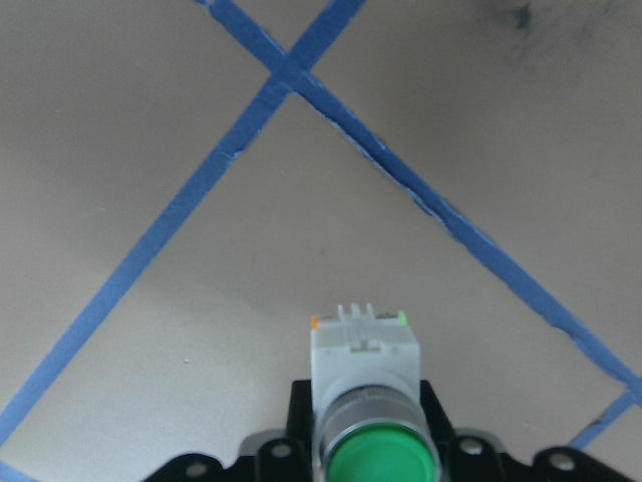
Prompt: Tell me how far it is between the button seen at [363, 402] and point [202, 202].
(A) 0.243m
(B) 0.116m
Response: (B)

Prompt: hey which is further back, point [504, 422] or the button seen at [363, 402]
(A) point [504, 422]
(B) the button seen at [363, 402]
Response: (A)

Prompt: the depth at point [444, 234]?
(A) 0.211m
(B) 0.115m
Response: (A)

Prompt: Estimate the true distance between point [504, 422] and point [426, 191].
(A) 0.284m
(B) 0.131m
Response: (B)

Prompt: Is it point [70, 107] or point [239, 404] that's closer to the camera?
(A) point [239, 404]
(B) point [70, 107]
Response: (B)

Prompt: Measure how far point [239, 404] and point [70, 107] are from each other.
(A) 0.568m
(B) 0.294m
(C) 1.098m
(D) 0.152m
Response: (D)

